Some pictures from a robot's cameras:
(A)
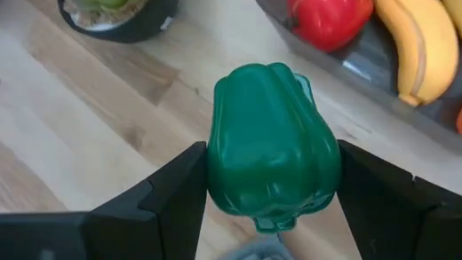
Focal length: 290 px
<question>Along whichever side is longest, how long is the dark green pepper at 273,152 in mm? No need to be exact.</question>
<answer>About 59 mm</answer>
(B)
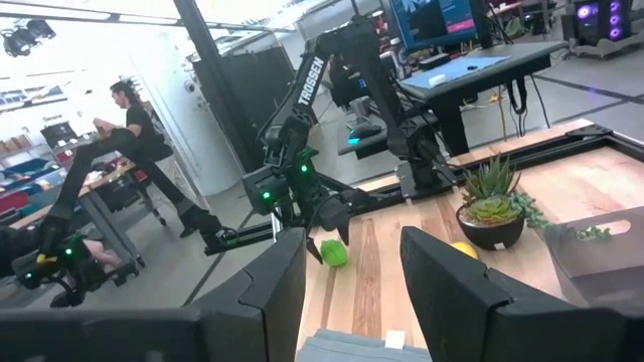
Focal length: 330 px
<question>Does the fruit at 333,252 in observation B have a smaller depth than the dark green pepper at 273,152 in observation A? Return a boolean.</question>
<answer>False</answer>
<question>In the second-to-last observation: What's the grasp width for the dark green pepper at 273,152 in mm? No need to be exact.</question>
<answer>About 41 mm</answer>
